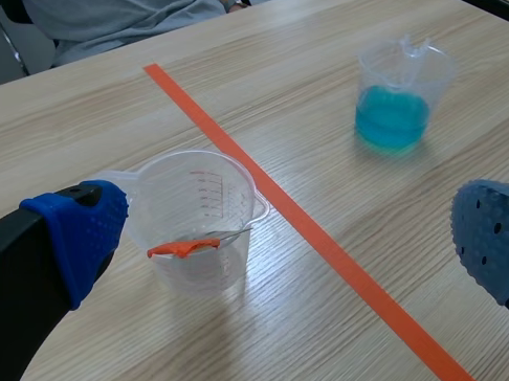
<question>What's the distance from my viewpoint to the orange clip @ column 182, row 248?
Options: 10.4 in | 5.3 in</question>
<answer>10.4 in</answer>
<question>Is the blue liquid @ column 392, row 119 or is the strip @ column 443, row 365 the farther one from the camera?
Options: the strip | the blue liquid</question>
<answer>the blue liquid</answer>
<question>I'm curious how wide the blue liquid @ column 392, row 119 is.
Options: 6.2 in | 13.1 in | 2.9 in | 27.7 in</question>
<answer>2.9 in</answer>
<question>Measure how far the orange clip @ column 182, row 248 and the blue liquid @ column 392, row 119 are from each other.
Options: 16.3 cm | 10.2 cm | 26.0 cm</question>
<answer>26.0 cm</answer>
